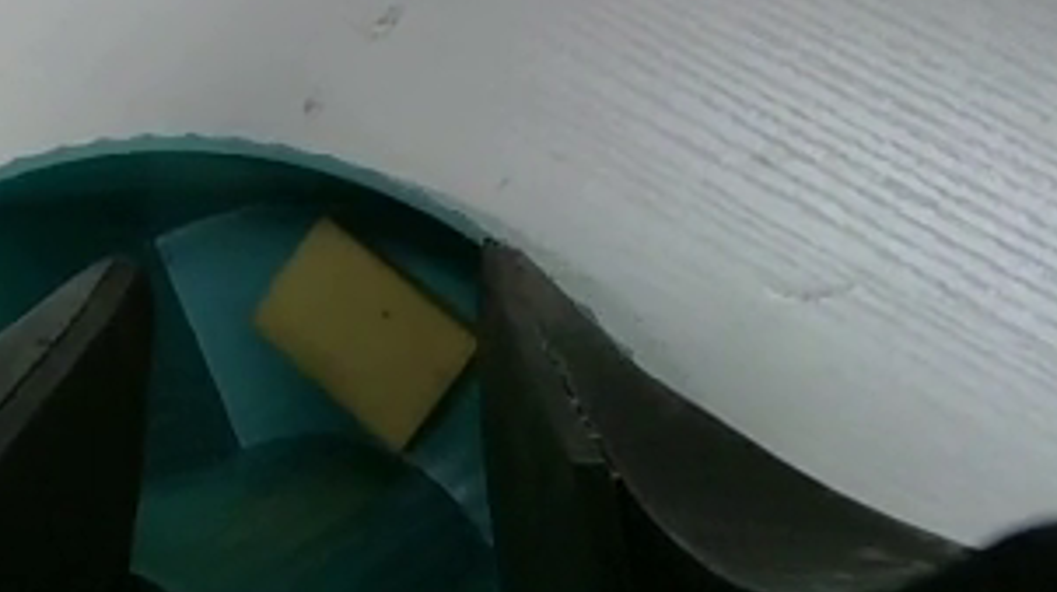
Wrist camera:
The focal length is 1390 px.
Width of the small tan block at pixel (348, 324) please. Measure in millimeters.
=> Probably around 22 millimeters.
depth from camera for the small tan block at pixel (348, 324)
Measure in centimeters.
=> Approximately 21.8 centimeters.
